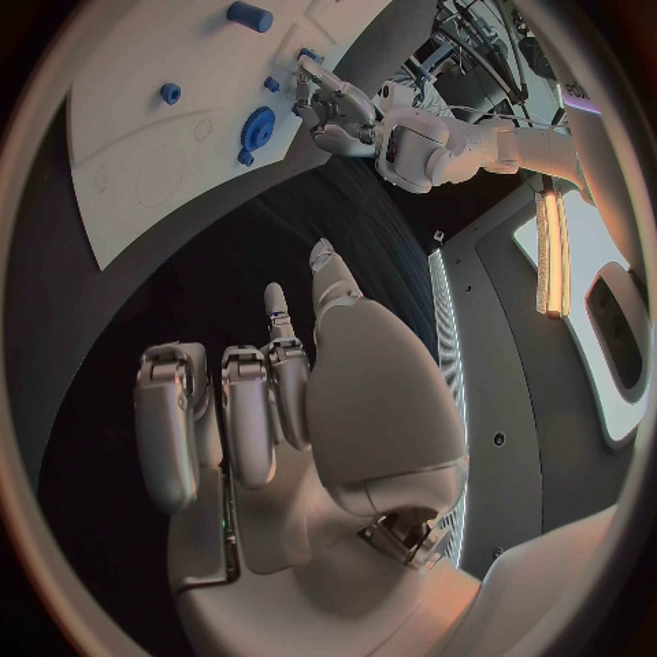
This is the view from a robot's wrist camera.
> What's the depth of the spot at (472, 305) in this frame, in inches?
61.5
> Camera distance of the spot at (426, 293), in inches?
81.8
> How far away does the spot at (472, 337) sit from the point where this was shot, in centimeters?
139.5
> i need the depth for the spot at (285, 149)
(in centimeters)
33.1
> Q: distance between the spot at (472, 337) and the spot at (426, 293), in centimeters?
80.8
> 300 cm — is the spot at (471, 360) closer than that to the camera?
yep
